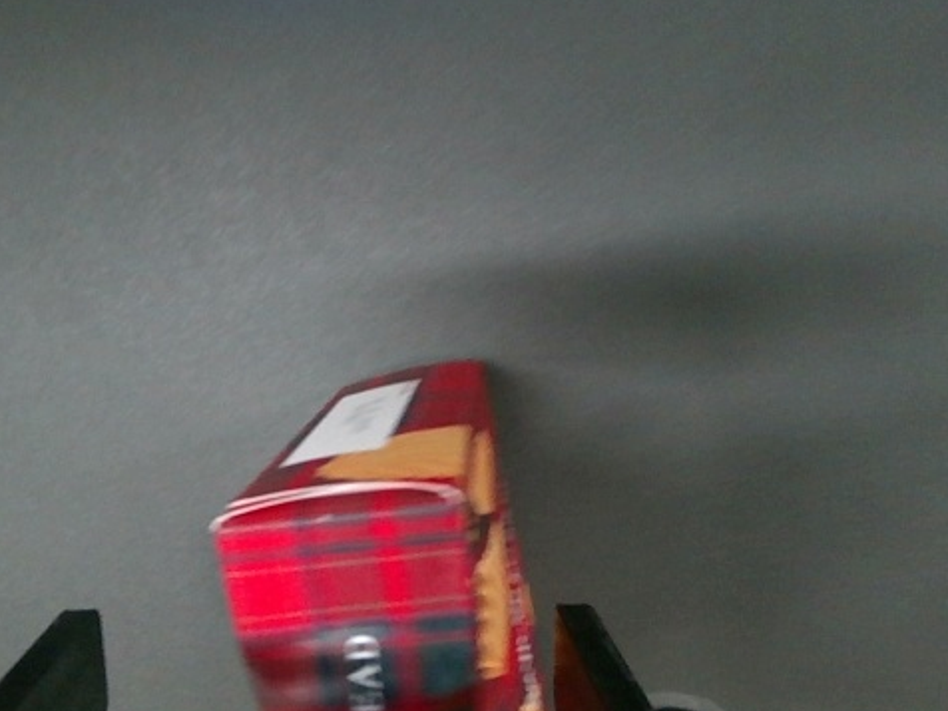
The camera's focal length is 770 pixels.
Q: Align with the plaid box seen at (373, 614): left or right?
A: Right.
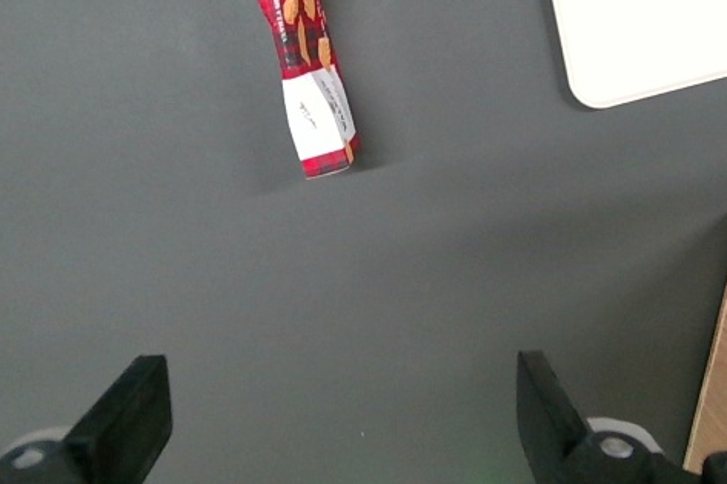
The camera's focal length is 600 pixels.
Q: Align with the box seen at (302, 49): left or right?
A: Left.
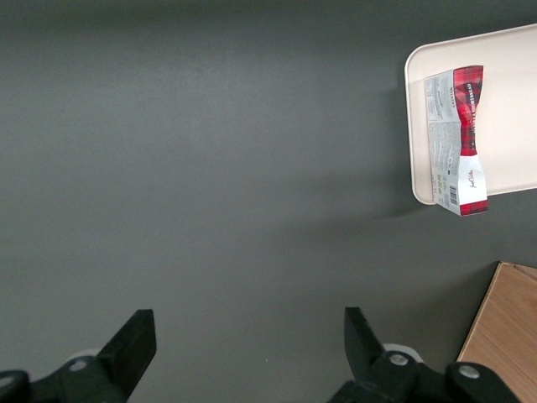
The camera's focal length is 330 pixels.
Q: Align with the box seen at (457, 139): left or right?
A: Right.
